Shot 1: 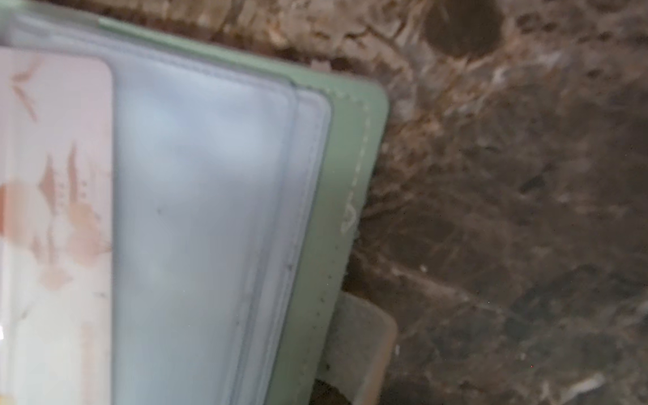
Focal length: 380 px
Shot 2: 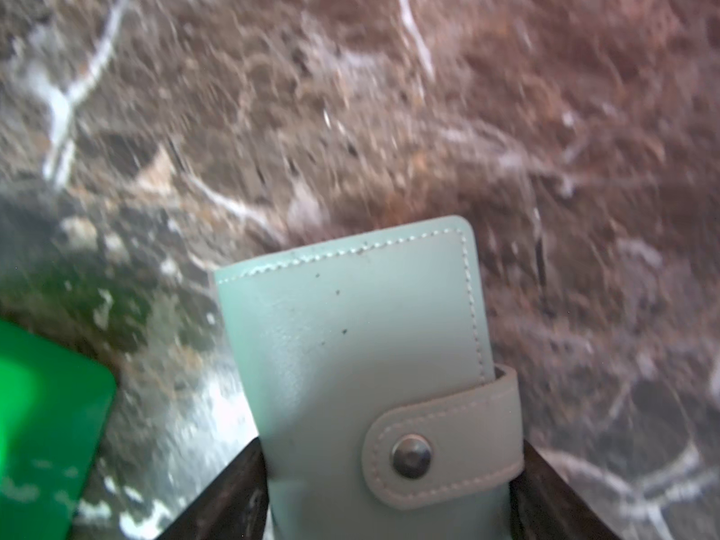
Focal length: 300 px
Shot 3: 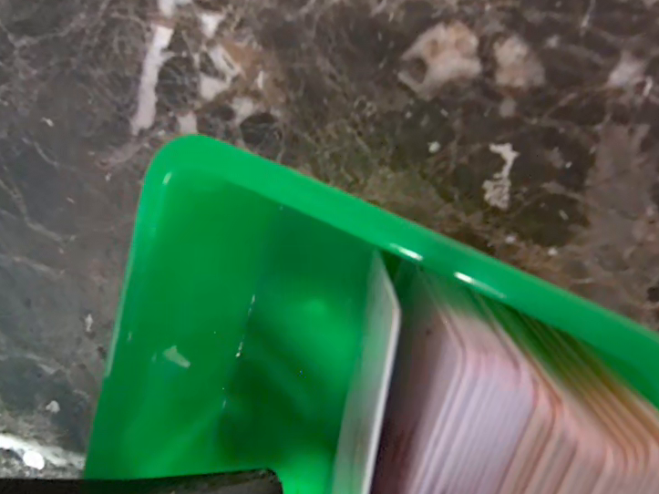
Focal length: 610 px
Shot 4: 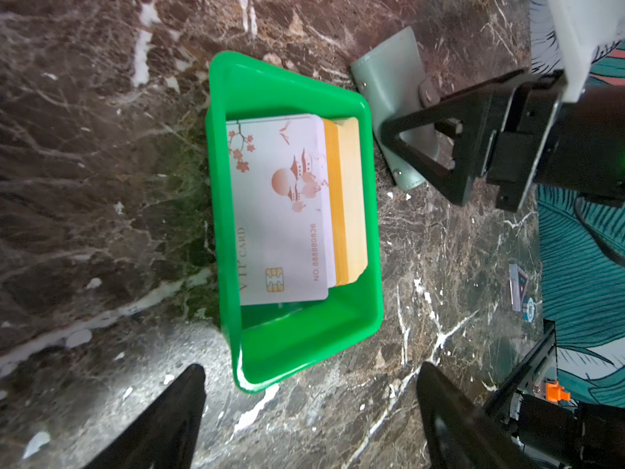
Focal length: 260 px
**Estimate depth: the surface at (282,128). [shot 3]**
14.5 centimetres

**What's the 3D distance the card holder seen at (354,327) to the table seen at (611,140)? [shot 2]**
9.9 centimetres

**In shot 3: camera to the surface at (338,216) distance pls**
10.0 centimetres

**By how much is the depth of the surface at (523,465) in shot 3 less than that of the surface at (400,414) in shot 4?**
16.4 centimetres

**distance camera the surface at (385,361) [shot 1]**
9.1 centimetres

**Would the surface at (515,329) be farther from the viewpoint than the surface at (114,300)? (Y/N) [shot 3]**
N

